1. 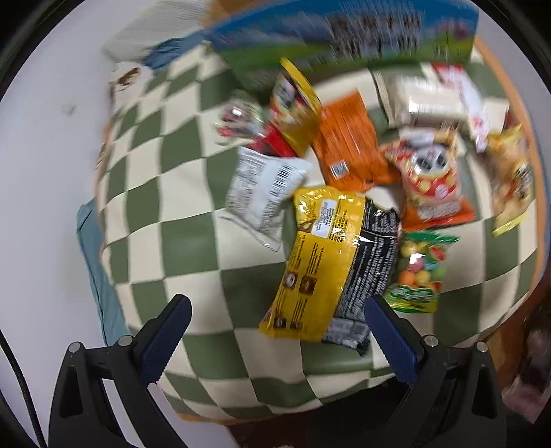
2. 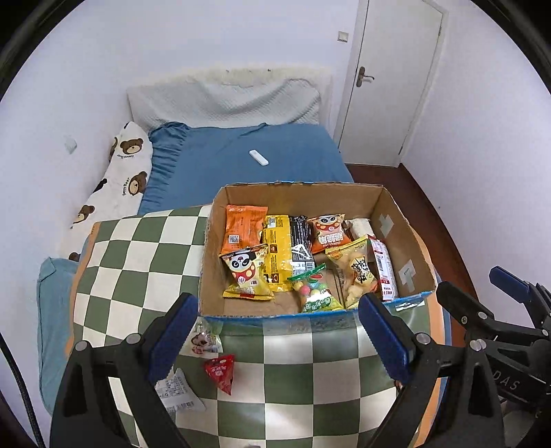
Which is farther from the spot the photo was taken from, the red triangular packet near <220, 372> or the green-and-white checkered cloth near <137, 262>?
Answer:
The green-and-white checkered cloth.
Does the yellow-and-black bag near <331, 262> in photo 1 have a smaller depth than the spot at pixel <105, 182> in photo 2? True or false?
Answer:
True.
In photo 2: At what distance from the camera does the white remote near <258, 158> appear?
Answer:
Roughly 115.8 centimetres.
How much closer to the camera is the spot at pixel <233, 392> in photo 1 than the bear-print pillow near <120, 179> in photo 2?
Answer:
70.0 centimetres.
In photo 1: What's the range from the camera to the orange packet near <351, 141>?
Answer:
Roughly 17.7 centimetres.
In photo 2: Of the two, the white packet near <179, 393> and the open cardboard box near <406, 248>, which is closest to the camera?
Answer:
The white packet.
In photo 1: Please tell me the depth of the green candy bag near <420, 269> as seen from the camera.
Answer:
Roughly 16.1 centimetres.
